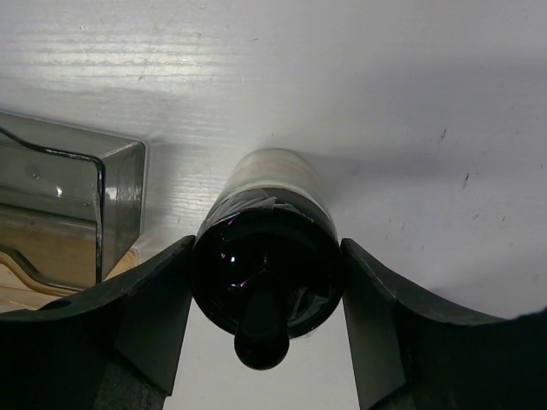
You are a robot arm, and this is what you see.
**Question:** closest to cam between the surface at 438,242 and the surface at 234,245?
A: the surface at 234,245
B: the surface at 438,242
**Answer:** A: the surface at 234,245

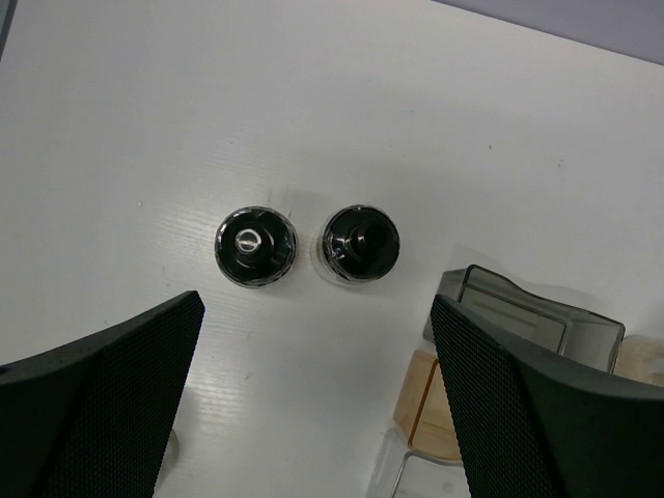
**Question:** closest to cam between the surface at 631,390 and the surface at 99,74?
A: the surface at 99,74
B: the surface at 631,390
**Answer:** B: the surface at 631,390

